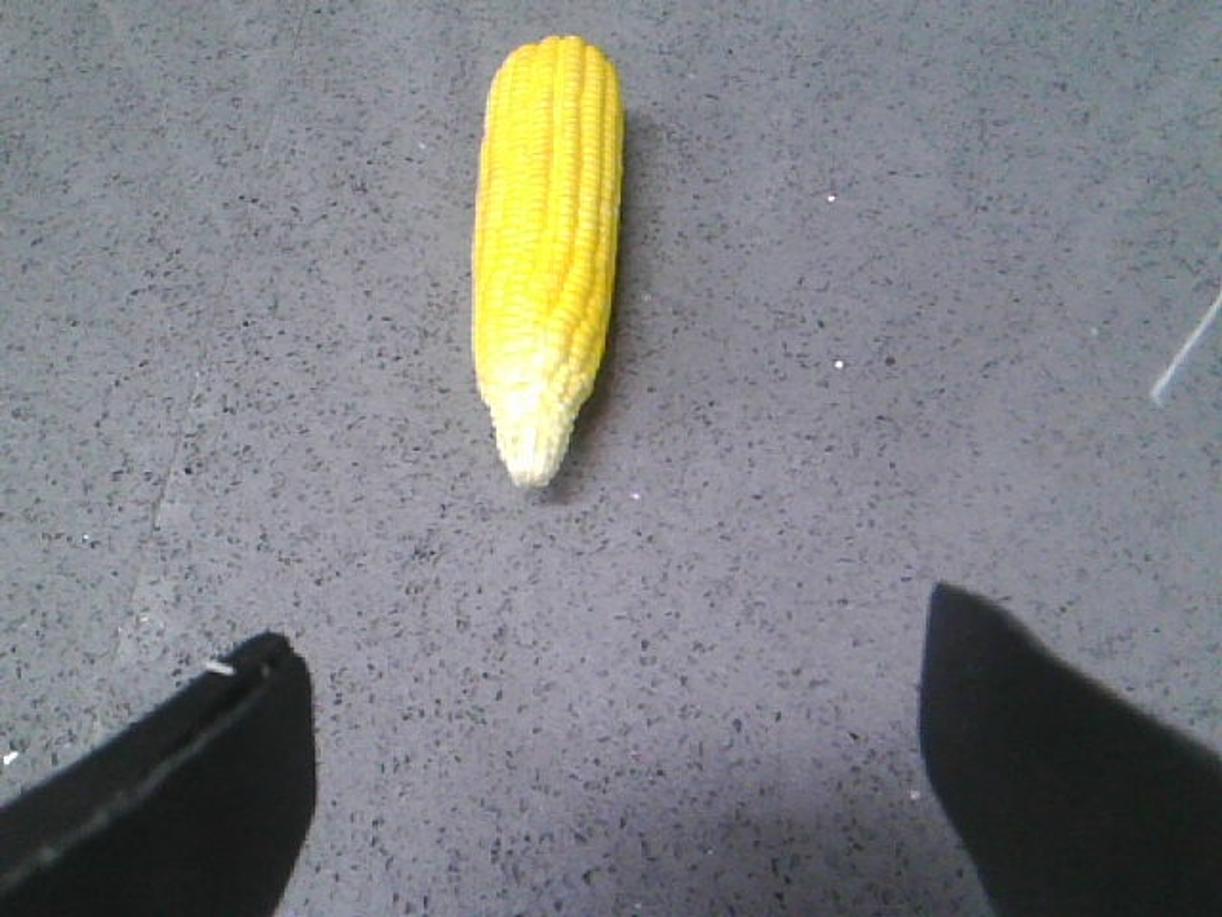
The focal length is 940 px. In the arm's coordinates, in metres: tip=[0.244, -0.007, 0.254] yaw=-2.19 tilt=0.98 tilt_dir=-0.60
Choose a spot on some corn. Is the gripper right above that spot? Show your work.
Corn: at (554, 128)
Spot straight below the gripper: (646, 903)
Gap right in the image: about -0.023 m
Gap up in the image: about 0.232 m
Image right, in the arm's axes = (cos(yaw), sin(yaw)) = (cos(-2.19), sin(-2.19)) = (-0.580, -0.814)
Image up, in the arm's axes = (-sin(yaw), cos(yaw)) = (0.814, -0.580)
Move = gap right * image right + gap up * image up = -0.023 * (-0.580, -0.814) + 0.232 * (0.814, -0.580) = (0.202, -0.116) m
Target = tip + move = (0.244, -0.007) + (0.202, -0.116) = (0.446, -0.123) m
Distance to move = sqrt(0.202^2 + (-0.116)^2) = 0.233 m
Lined up (within 0.02 m)? 0.233 >= 0.02, so no
